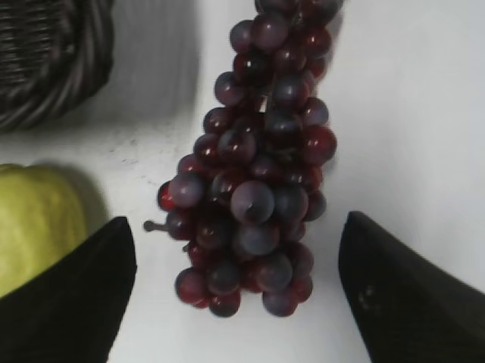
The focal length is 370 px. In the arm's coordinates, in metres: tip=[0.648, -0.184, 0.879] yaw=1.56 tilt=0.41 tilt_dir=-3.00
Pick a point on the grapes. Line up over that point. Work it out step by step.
Grapes: pixel (258, 174)
Where the gripper would land: (244, 227)
Gap right in the image ≈ 0.007 m
Gap up in the image ≈ 0.022 m
Image right, in the arm's axes = (cos(yaw), sin(yaw)) = (cos(1.56), sin(1.56)) = (0.011, 1.000)
Image up, in the arm's axes = (-sin(yaw), cos(yaw)) = (-1.000, 0.011)
Move = gap right × image right + gap up × image up = 0.007 × (0.011, 1.000) + 0.022 × (-1.000, 0.011) = (-0.022, 0.007) m
Target = tip + move = (0.648, -0.184) + (-0.022, 0.007) = (0.626, -0.177) m
Length of the move = √((-0.022)² + 0.007²) = 0.023 m
Lined up before moving (within 0.02 m)? 0.023 ≥ 0.02, so no
